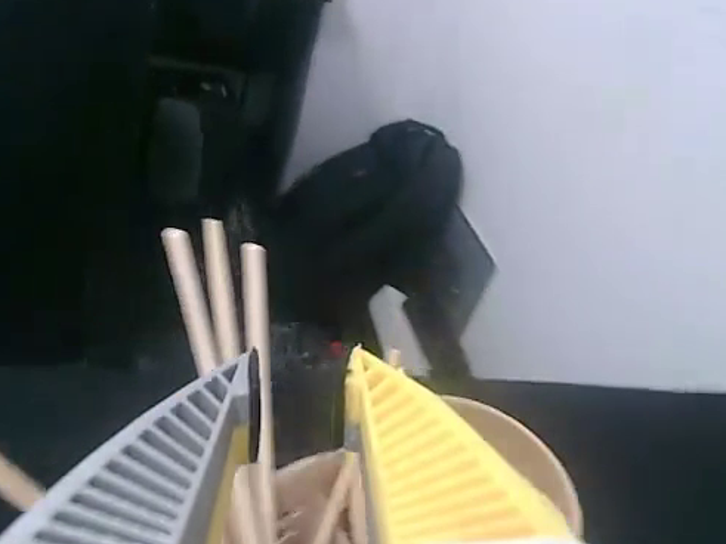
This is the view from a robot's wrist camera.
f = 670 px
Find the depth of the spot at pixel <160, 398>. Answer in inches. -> 17.6 in
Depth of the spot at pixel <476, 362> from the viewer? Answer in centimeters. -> 115.3 cm
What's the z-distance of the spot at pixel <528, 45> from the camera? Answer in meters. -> 0.986 m
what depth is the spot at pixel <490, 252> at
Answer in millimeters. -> 1101 mm
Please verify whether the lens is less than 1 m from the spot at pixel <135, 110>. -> yes
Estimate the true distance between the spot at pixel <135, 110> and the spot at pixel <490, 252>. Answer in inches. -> 27.1 in
